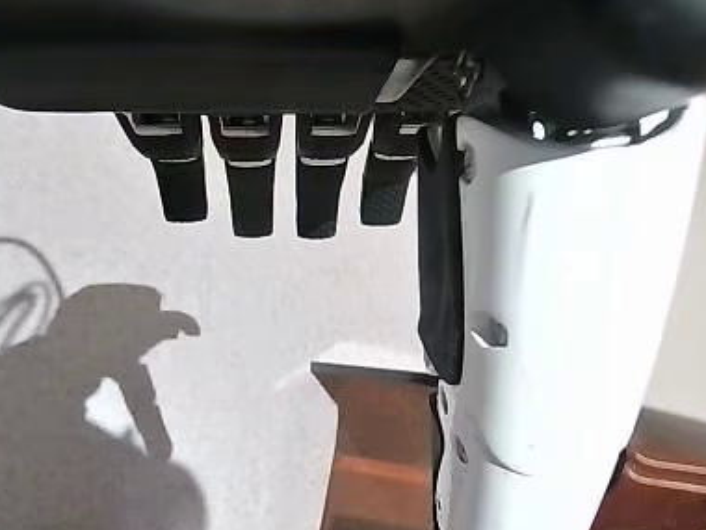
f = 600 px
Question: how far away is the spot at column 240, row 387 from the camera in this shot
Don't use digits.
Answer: fifty-nine centimetres

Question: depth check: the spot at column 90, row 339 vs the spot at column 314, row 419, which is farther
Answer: the spot at column 314, row 419

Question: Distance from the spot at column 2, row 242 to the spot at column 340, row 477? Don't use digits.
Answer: forty centimetres

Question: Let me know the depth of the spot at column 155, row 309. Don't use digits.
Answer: fifty-seven centimetres

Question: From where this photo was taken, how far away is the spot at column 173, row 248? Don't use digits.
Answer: fifty-nine centimetres

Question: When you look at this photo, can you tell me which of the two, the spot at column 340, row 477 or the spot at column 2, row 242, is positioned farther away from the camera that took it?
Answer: the spot at column 340, row 477

